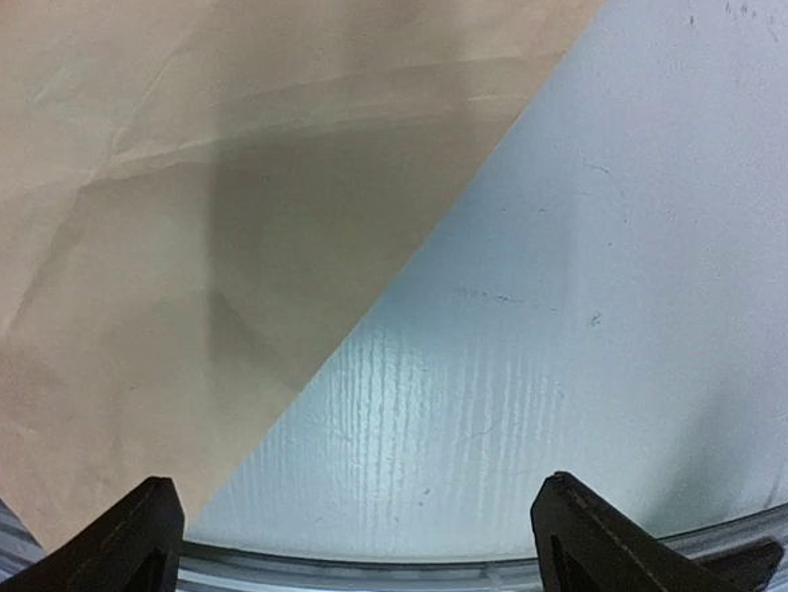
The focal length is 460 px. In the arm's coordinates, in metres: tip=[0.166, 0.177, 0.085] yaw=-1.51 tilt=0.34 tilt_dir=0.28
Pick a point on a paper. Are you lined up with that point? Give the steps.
Paper: pixel (201, 149)
Where the gripper would land: (379, 367)
Error right in the image ≈ -0.072 m
Error up in the image ≈ 0.091 m
Image right, in the arm's axes = (cos(yaw), sin(yaw)) = (cos(-1.51), sin(-1.51)) = (0.061, -0.998)
Image up, in the arm's axes = (-sin(yaw), cos(yaw)) = (0.998, 0.061)
Move = error right × image right + error up × image up = -0.072 × (0.061, -0.998) + 0.091 × (0.998, 0.061) = (0.086, 0.077) m
Target = tip + move = (0.166, 0.177) + (0.086, 0.077) = (0.252, 0.254) m
Distance to move = √(0.086² + 0.077²) = 0.115 m
Lined up (within 0.02 m)? 0.115 ≥ 0.02, so no
